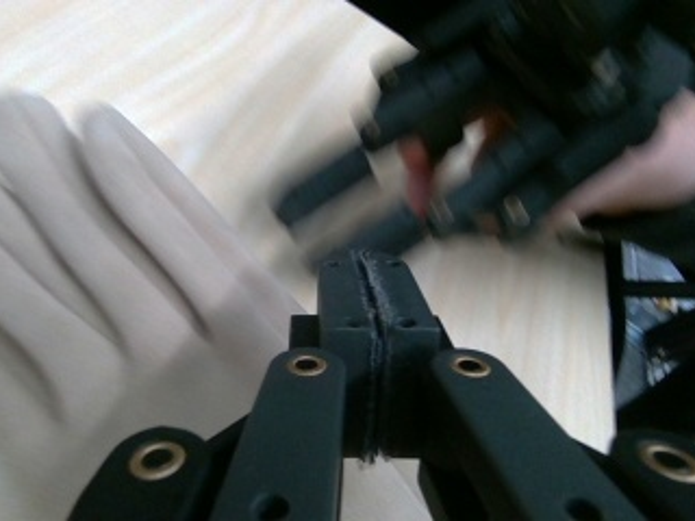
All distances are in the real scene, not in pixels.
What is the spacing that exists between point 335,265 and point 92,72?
0.162 metres

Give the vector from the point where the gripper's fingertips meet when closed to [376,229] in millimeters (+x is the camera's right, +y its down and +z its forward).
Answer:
(7, -18, 40)

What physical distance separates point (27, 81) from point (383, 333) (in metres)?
0.190

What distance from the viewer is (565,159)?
0.476 ft

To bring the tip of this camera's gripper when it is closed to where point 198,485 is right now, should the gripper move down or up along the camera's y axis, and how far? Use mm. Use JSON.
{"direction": "down", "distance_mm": 18}

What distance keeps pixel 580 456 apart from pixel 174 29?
0.265 m

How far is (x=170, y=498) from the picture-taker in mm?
49

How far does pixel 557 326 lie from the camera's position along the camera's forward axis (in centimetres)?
24.6

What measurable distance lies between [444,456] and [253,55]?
246 mm

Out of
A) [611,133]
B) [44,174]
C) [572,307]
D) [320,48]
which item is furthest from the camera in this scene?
[320,48]

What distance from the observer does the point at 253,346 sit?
16.5 centimetres

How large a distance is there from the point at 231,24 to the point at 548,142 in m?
0.200

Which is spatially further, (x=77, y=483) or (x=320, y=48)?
(x=320, y=48)

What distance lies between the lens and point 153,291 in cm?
16.0

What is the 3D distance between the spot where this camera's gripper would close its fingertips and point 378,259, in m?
0.011

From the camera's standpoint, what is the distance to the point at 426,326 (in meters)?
0.082

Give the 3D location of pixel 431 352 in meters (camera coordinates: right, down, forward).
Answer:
(0.014, 0.016, 0.082)

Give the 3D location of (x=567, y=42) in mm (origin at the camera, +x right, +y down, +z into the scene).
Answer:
(71, -71, 156)

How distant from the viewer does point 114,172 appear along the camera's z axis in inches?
6.90

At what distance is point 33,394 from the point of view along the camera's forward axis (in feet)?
0.419

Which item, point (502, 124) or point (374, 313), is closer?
point (374, 313)

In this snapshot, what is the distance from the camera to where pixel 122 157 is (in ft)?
0.591

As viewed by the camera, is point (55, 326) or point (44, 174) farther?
point (44, 174)

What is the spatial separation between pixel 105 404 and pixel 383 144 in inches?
5.08

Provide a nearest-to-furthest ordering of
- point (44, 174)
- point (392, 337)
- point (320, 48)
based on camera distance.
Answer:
point (392, 337) < point (44, 174) < point (320, 48)

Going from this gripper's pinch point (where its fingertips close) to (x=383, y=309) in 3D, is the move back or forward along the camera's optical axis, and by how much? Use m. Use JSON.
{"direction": "back", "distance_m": 0.026}

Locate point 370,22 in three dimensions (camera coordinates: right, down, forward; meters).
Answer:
(0.016, -0.172, 0.341)
